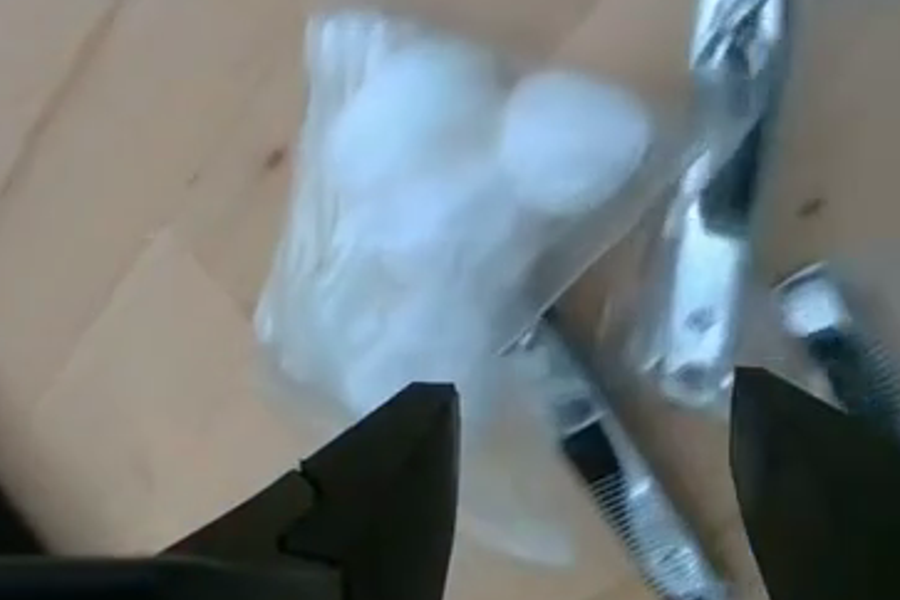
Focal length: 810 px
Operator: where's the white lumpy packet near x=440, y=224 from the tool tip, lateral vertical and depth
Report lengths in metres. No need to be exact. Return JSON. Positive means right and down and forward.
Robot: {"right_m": -0.03, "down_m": -0.01, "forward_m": 0.06}
